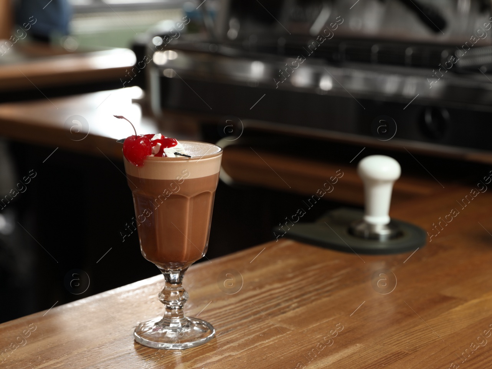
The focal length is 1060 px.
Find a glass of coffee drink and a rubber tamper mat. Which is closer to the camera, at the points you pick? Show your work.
Glass of coffee drink: pixel (174, 233), depth: about 80.7 cm
Rubber tamper mat: pixel (348, 242), depth: about 102.2 cm
Comparison: 80.7 < 102.2
Closer to the camera: glass of coffee drink
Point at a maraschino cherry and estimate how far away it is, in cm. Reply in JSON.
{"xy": [143, 145], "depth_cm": 78.6}
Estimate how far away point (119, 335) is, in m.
0.821
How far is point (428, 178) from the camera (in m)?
1.271
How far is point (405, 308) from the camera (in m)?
0.884
